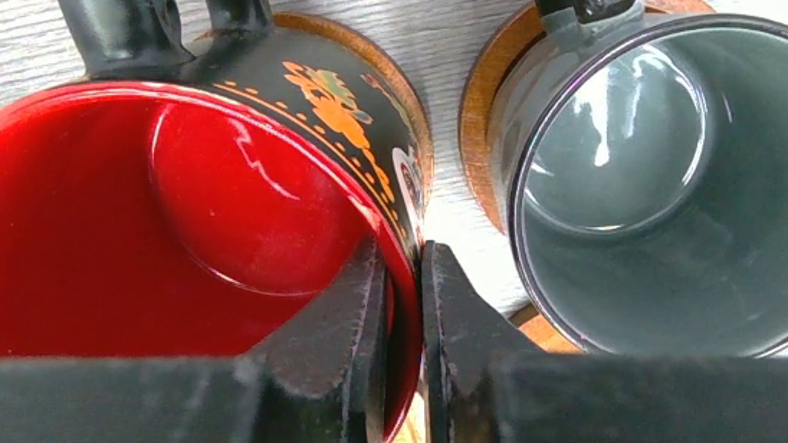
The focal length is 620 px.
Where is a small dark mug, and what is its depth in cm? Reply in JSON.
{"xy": [689, 148], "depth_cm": 22.2}
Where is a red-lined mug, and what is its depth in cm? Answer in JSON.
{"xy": [151, 206], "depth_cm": 19.0}
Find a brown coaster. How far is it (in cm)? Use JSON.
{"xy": [491, 74], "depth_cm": 22.1}
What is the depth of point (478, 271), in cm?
25.5
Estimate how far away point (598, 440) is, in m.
0.03
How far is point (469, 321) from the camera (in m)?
0.09
